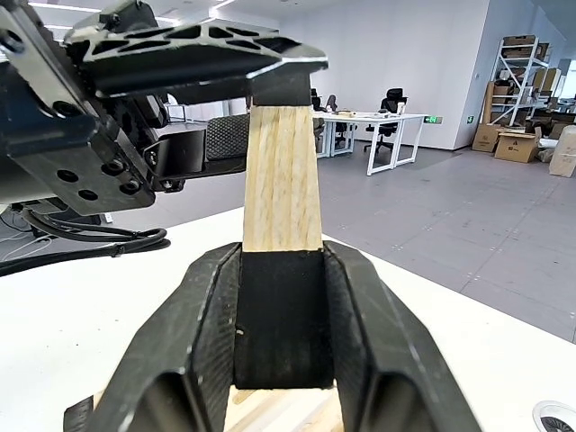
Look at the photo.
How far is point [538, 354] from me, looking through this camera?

32.1 centimeters

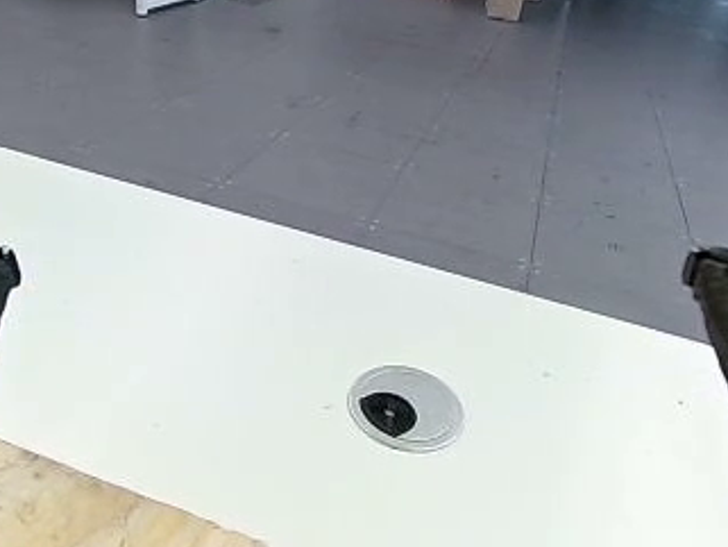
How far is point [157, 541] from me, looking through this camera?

24.0 centimeters

